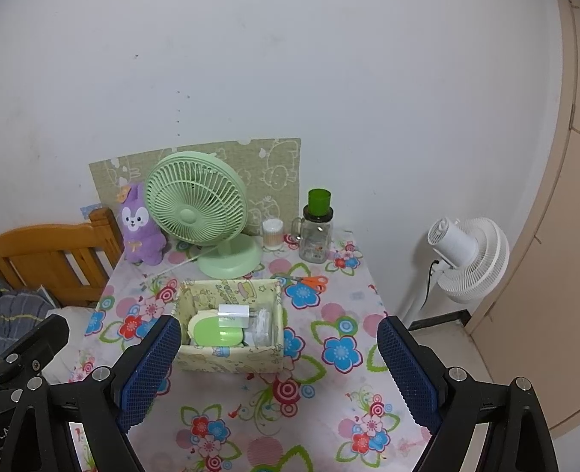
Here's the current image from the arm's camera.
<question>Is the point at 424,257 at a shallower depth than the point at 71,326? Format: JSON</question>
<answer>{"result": false}</answer>
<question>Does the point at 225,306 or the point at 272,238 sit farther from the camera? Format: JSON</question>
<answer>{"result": "point at 272,238"}</answer>
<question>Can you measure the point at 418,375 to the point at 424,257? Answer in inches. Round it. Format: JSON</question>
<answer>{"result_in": 39}</answer>
